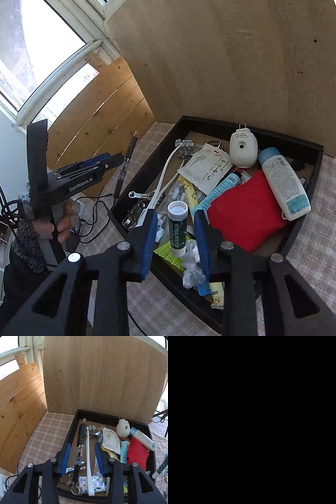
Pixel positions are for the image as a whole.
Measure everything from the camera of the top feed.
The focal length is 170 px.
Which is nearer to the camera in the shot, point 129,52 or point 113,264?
point 113,264

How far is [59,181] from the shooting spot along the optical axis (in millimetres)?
172

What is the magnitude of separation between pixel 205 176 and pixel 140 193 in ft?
0.53

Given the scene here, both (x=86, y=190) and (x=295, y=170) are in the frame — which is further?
(x=86, y=190)

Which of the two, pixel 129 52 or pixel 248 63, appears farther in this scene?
pixel 129 52

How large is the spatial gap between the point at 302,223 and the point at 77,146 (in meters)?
0.59

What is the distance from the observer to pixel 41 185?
0.515 feet

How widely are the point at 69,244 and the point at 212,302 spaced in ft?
1.51

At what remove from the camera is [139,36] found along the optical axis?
0.33m

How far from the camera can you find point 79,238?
1.518 feet

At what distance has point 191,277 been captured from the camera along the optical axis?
0.689 feet

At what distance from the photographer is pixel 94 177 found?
0.19 metres

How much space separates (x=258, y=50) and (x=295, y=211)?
24.9 cm

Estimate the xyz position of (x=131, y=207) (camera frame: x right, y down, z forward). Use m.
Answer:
(-0.093, 0.099, 0.410)

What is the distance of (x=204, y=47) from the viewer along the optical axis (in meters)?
0.26

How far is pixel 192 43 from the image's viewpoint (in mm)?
266

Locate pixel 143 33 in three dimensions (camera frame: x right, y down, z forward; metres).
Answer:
(-0.067, -0.339, 0.317)
